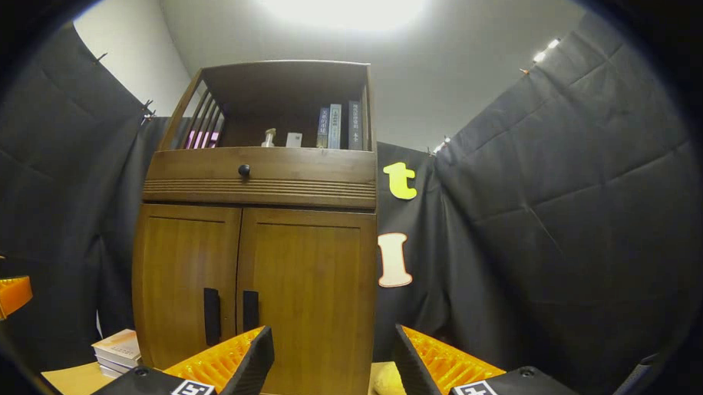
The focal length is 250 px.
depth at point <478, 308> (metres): 0.893
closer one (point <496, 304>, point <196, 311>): point <196, 311>
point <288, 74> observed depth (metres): 0.752
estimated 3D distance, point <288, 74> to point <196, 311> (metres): 0.847
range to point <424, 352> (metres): 0.099
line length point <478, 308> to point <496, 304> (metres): 0.107
